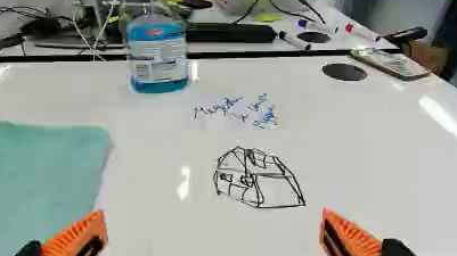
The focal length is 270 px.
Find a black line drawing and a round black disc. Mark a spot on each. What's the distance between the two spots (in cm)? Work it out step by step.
Black line drawing: at (259, 180), depth ≈ 33.8 cm
Round black disc: at (344, 72), depth ≈ 58.4 cm
Gap in the image plane ≈ 31.2 cm
Depth gap = 58.4 − 33.8 = 24.6 cm
Distance = √(gap in the image plane² + depth gap²) = √(31.2² + 24.6²) = 39.7 cm
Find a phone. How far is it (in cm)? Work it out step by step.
Position in the image: (390, 64)
Opposite edges: (358, 49), (425, 76)
Size in pixels = √((425 − 358)² + (76 − 49)²) = 72 px
Real size ≈ 16.1 cm
Depth = focal length × real size ÷ size in pixels = 270 × 16.1 ÷ 72 = 60.4 cm
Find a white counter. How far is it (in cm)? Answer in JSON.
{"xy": [416, 205], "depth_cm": 30.7}
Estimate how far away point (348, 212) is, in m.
0.299
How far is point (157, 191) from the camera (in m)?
0.322
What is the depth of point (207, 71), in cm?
59.3
